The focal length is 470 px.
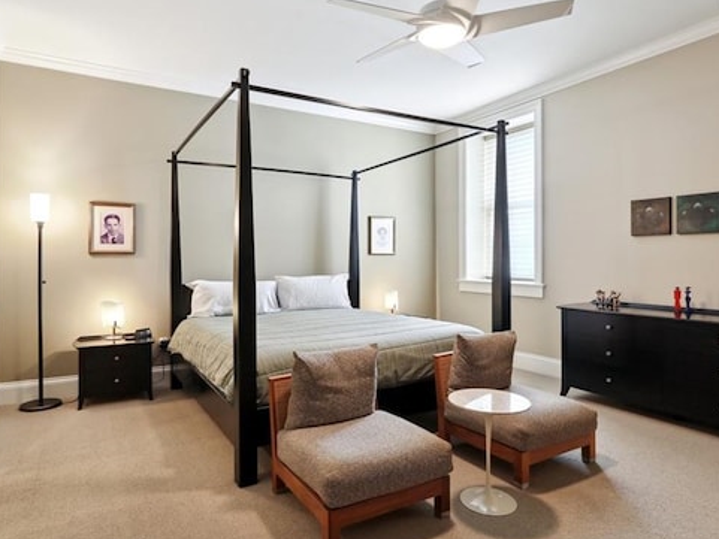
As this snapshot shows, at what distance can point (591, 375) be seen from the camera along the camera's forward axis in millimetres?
4077

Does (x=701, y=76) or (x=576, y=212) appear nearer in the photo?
(x=701, y=76)

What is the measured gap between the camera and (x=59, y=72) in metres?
4.13

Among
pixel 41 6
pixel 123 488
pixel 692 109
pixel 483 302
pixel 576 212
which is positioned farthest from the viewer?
pixel 483 302

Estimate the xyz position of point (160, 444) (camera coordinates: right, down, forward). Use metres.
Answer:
(-1.34, 1.18, 3.12)

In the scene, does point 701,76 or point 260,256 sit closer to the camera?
point 701,76

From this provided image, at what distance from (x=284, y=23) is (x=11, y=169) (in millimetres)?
2627

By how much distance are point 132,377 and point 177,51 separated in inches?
112

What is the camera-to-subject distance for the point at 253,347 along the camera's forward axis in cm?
257

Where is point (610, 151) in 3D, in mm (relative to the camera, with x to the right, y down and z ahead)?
(2304, -1083, 4485)

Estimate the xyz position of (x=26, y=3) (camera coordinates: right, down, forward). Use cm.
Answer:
(-234, -186, 327)

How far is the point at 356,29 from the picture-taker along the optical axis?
12.2ft

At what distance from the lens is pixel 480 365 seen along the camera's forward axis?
9.70 feet

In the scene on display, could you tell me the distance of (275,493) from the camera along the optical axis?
8.05 feet

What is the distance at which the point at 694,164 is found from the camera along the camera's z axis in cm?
390

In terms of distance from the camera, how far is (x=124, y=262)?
4419mm

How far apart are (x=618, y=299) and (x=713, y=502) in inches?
80.4

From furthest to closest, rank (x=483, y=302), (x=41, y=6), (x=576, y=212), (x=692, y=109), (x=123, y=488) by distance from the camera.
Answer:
(x=483, y=302) > (x=576, y=212) > (x=692, y=109) > (x=41, y=6) > (x=123, y=488)

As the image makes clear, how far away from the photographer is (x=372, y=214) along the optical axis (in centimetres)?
596

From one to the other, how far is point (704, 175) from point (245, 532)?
4134 millimetres

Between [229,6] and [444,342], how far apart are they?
9.25ft

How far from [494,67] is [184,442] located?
4.17m

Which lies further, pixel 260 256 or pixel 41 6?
pixel 260 256
